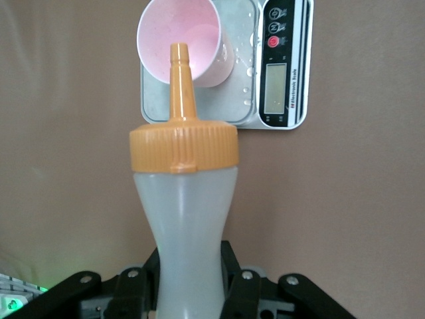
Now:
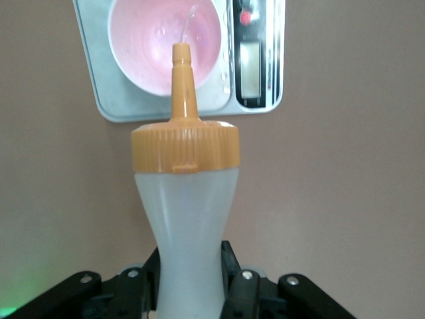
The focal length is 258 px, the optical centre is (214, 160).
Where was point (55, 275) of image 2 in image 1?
[85, 263]
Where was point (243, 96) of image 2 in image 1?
[265, 112]
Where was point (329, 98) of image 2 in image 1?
[364, 125]
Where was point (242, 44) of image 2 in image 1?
[268, 64]
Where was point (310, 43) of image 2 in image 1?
[342, 68]
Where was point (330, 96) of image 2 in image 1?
[365, 123]
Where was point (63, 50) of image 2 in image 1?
[132, 70]
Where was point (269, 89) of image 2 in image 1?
[292, 107]
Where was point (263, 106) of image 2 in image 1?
[286, 123]
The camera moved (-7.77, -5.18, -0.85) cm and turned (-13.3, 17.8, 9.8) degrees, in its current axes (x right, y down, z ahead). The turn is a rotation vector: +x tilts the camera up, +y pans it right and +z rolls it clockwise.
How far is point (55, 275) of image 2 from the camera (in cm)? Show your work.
Match in image 1: (85, 263)
Lens distortion: small
With the camera's turn undone = (85, 263) rotated by (13.3, -17.8, -9.8) degrees = (-1, 243)
Disparity in x = -1 - 55 = -56 px
Pixels from centre = -1 - 214 = -215 px
Depth = (focal length * move right - pixels from centre * move ahead) / disparity = (258 * (-7.77) - (-215) * (-0.85)) / (-56) = (-2004.66 - 182.75) / (-56) = -2187.41 / (-56) = 39.1 cm
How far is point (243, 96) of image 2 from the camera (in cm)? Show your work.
Match in image 1: (265, 112)
Lens distortion: small
With the camera's turn undone = (265, 112) rotated by (13.3, -17.8, -9.8) degrees = (170, 45)
Disparity in x = 170 - 243 = -73 px
Pixels from centre = 170 - 214 = -44 px
Depth = (focal length * move right - pixels from centre * move ahead) / disparity = (258 * (-7.77) - (-44) * (-0.85)) / (-73) = (-2004.66 - 37.4) / (-73) = -2042.06 / (-73) = 28.0 cm
